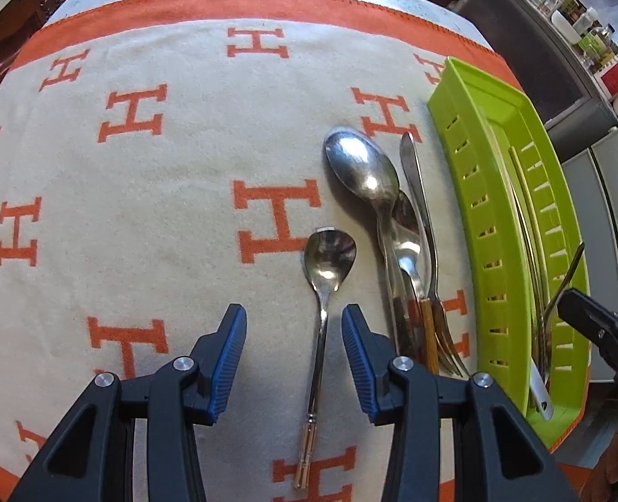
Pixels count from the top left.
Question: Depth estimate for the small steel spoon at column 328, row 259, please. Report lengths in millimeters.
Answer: It's about 150 mm away.

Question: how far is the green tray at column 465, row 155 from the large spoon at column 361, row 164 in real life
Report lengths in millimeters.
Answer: Around 85 mm, point to point.

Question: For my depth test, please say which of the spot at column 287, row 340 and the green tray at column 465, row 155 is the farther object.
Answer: The green tray at column 465, row 155, I'd say.

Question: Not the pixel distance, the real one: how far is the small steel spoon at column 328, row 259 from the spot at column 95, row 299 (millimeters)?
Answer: Roughly 134 mm.

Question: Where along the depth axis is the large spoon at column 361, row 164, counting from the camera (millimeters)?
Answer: 158 mm, roughly.

